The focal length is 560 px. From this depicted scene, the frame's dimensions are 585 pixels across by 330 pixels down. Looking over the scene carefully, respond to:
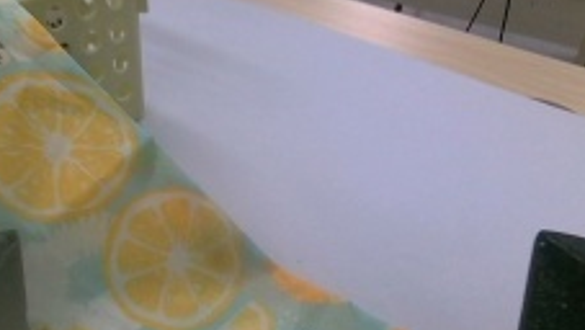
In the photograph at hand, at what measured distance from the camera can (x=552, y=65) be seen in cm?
41.2

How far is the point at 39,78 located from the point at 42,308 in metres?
0.08

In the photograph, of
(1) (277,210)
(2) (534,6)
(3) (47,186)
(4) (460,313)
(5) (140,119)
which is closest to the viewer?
(3) (47,186)

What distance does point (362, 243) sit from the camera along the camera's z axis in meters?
0.23

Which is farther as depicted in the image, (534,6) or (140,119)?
(534,6)

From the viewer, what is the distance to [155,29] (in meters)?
0.38

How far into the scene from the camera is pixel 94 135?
185 mm

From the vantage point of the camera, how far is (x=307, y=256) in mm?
220

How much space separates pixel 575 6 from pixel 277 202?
1319mm

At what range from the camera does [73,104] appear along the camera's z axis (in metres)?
0.18

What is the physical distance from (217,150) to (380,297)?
110mm

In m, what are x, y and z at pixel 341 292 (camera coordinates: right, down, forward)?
(0.018, 0.047, 0.206)

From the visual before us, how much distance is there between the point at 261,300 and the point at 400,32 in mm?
299

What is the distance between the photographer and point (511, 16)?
4.695 ft

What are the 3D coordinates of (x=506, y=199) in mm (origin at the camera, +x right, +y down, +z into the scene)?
(92, 16, 257)

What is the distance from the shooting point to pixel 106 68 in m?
0.25

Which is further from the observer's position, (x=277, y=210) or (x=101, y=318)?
(x=277, y=210)

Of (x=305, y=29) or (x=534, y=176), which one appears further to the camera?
(x=305, y=29)

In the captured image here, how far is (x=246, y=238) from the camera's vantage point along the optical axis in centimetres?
20.2

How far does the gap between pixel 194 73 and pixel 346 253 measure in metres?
0.16

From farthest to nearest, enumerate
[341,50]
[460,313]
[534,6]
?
[534,6], [341,50], [460,313]

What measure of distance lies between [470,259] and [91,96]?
15.5cm

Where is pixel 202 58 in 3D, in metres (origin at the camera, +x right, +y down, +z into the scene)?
(-0.056, -0.065, 0.346)
